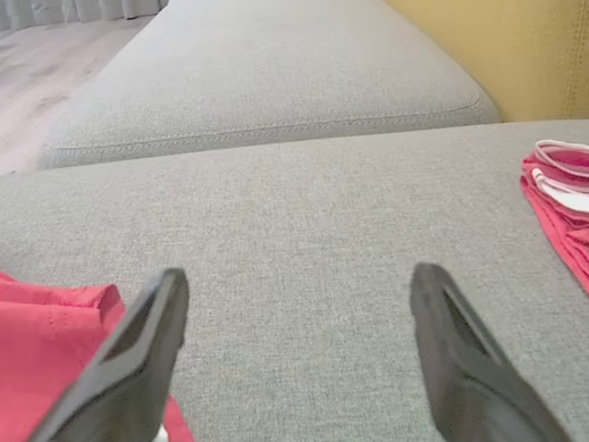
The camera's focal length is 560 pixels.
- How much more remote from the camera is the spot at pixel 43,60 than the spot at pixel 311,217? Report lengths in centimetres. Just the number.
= 234.1
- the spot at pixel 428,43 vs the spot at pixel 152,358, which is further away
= spot at pixel 428,43
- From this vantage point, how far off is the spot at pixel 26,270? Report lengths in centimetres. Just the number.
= 30.0
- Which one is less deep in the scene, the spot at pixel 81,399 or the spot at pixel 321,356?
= spot at pixel 81,399
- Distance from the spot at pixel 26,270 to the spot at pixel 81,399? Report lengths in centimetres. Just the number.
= 25.2
